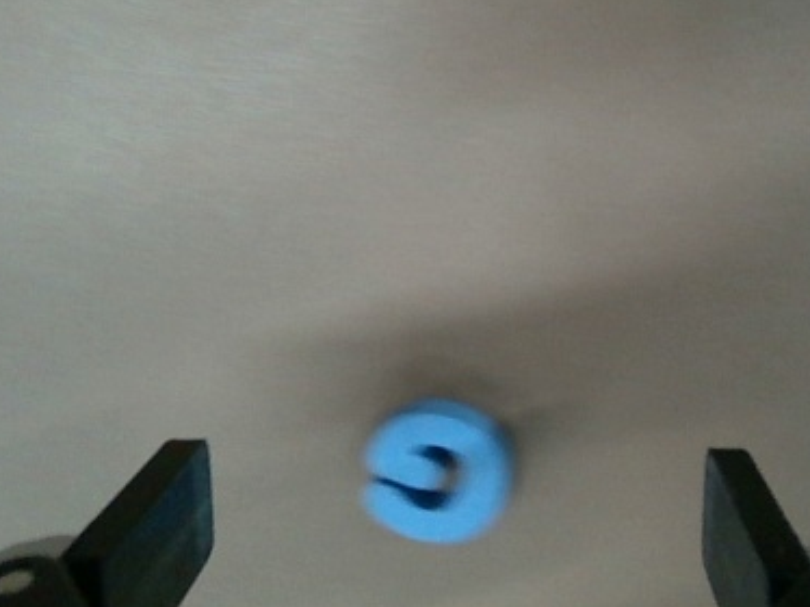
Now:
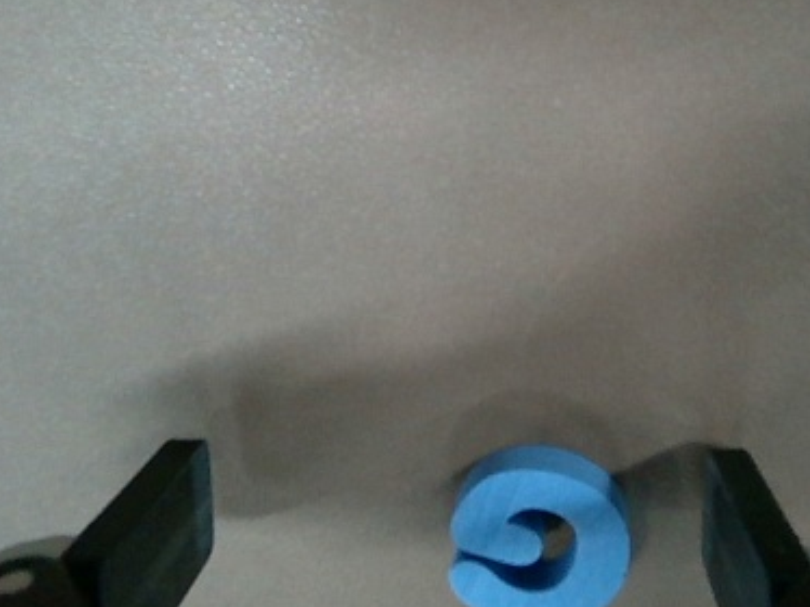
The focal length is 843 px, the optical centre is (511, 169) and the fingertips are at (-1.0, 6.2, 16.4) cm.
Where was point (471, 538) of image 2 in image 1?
[380, 464]
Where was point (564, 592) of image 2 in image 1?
[454, 514]
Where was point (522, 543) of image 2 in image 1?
[424, 472]
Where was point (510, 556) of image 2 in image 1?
[413, 480]
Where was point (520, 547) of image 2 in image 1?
[422, 474]
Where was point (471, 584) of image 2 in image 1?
[377, 500]
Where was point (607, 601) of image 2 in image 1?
[488, 524]
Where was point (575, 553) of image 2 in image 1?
[466, 484]
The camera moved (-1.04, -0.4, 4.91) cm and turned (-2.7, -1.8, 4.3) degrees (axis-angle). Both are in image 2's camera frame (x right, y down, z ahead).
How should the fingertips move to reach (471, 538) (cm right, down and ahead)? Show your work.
Same point in image 1: (380, 464)
Lens distortion: small
Corrected for the turn = (380, 464) rotated by (2.7, 1.8, -4.3) degrees = (429, 427)
Disparity in y = 427 − 538 = -111 px
Pixels from centre = 427 − 169 = 258 px
Depth = (focal length × move down − pixels from centre × move ahead) ÷ disparity = (843 × (-0.4) − 258 × 4.91) ÷ (-111) = (-337.2 − 1266.78) ÷ (-111) = -1603.98 ÷ (-111) = 14.5 cm
Right of the camera = (x − centre x) × depth ÷ focal length = (471 − 511) × 14.5 ÷ 843 = -0.7 cm
Down from the camera = (y − centre y) × depth ÷ focal length = (538 − 169) × 14.5 ÷ 843 = 6.3 cm
From the fingertips = (right, down, depth) − fingertips = (-0.7, 6.3, 14.5) − (-1.0, 6.2, 16.4) = (0.3, 0.1, -1.9) cm
Between the fingers? yes
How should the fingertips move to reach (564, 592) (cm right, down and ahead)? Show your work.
Same point in image 1: (454, 514)
Lens distortion: small
Corrected for the turn = (454, 514) rotated by (2.7, 1.8, -4.3) degrees = (505, 470)
Disparity in y = 470 − 592 = -122 px
Pixels from centre = 470 − 169 = 301 px
Depth = (focal length × move down − pixels from centre × move ahead) ÷ disparity = (843 × (-0.4) − 301 × 4.91) ÷ (-122) = (-337.2 − 1477.91) ÷ (-122) = -1815.11 ÷ (-122) = 14.9 cm
Right of the camera = (x − centre x) × depth ÷ focal length = (564 − 511) × 14.9 ÷ 843 = 0.9 cm
Down from the camera = (y − centre y) × depth ÷ focal length = (592 − 169) × 14.9 ÷ 843 = 7.5 cm
From the fingertips = (right, down, depth) − fingertips = (0.9, 7.5, 14.9) − (-1.0, 6.2, 16.4) = (1.9, 1.3, -1.5) cm
Between the fingers? maybe
